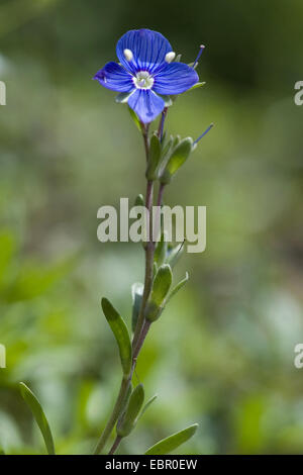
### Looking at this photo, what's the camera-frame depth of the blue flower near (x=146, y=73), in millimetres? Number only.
117

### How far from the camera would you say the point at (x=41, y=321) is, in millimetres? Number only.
179

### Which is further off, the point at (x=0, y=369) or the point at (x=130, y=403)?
point at (x=0, y=369)

